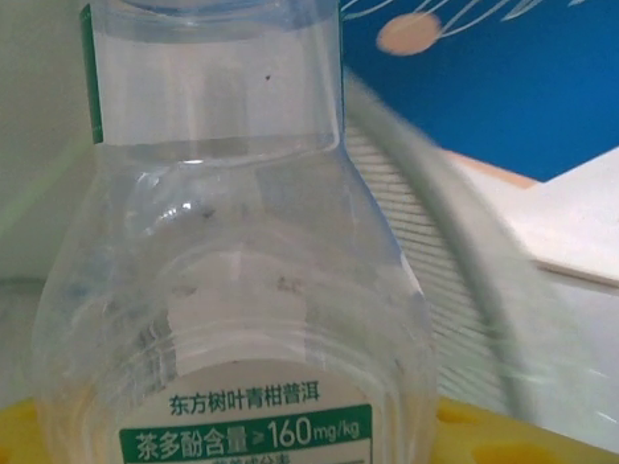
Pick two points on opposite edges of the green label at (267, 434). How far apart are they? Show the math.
True size ≈ 2.8 cm
Opposite edges: (122, 449), (371, 424)
Size in the image = √((371 − 122)² + (449 − 424)²) = 250 px
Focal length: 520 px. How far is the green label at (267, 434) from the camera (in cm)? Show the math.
Distance from the camera = focal length × true size ÷ size in the image = 520 × 2.8 ÷ 250 = 5.8 cm
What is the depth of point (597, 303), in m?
0.645
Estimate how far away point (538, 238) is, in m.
0.571
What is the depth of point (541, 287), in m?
0.152
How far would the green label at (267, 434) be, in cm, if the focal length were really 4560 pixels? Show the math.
Distance from the camera = focal length × true size ÷ size in the image = 4560 × 2.8 ÷ 250 = 51.1 cm
